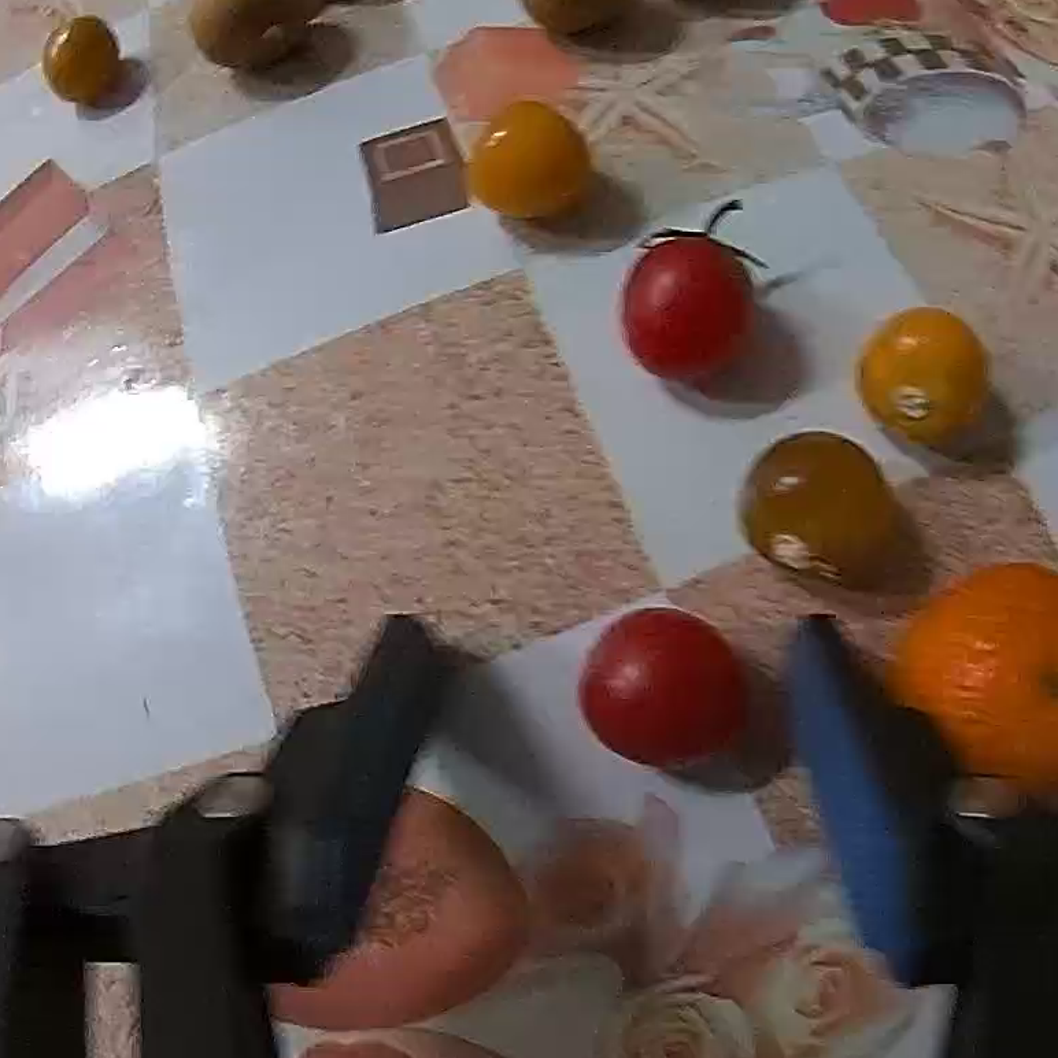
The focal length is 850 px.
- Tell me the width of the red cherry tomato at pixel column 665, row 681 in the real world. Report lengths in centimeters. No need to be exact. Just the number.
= 2
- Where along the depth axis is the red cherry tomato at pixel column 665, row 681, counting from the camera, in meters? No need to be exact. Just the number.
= 0.11
